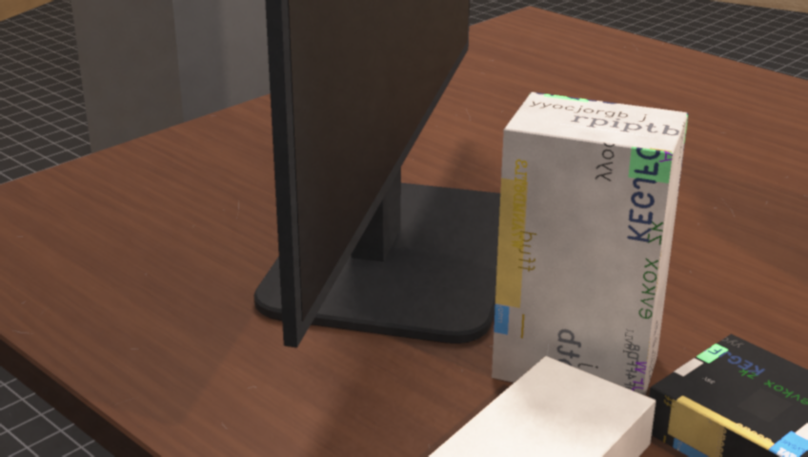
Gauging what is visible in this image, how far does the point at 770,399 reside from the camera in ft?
2.195

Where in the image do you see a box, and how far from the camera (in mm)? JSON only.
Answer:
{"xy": [585, 236], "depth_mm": 676}

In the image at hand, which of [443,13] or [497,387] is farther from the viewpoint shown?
[443,13]

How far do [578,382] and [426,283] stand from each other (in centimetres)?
17.8

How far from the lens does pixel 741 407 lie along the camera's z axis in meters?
0.662

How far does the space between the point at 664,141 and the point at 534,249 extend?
102 mm

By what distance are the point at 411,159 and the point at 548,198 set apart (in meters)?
0.382

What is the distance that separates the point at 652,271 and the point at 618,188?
0.182ft

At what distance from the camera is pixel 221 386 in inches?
28.99

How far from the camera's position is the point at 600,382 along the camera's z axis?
68.5cm

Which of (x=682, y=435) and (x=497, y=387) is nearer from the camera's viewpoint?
(x=682, y=435)

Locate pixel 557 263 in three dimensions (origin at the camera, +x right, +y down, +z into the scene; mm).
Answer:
(92, 21, 690)

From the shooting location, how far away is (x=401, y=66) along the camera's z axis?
31.45 inches

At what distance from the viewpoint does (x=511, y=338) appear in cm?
72.6

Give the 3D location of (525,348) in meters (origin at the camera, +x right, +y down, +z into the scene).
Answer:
(0.076, 0.076, 0.725)

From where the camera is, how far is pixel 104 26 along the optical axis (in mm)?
1547

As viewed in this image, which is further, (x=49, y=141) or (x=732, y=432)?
(x=49, y=141)

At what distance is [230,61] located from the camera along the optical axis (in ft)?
4.959
